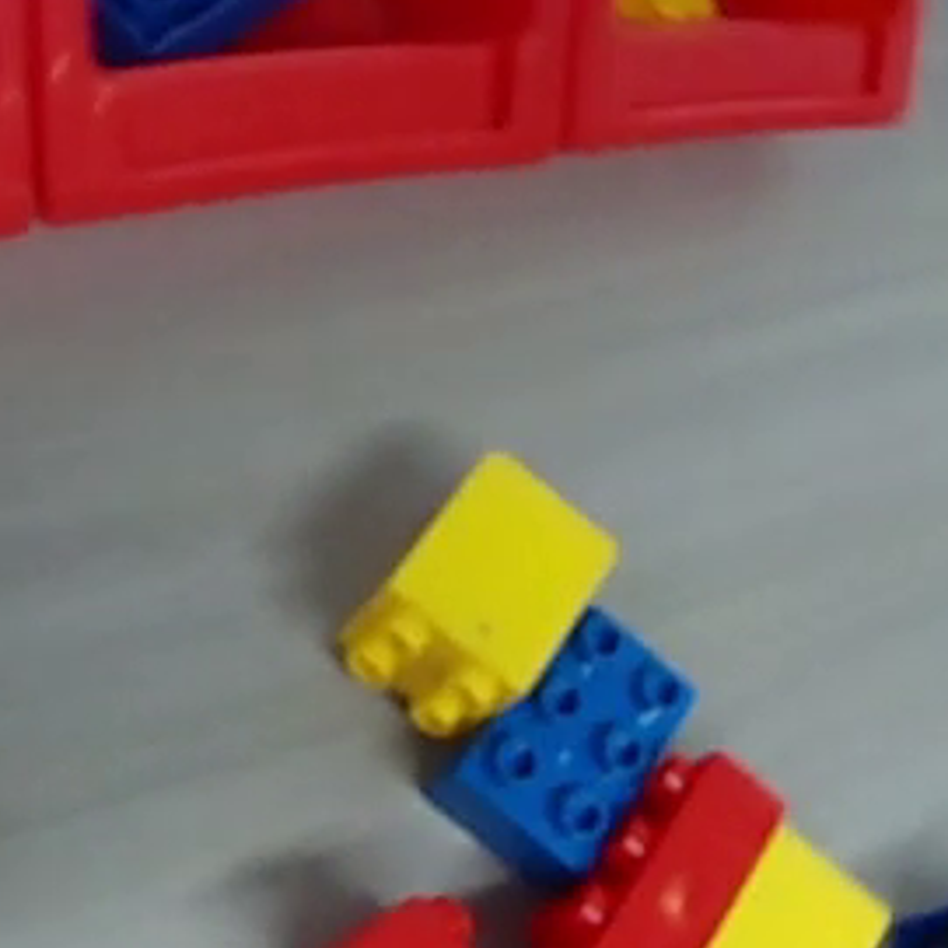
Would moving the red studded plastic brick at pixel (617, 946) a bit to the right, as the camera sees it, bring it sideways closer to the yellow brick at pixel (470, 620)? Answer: no
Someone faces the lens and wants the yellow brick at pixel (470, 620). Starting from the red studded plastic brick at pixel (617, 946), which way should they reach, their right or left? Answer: right
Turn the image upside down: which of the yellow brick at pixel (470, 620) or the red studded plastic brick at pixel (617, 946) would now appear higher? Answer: the red studded plastic brick
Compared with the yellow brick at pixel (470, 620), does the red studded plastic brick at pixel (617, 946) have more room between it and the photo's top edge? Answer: yes
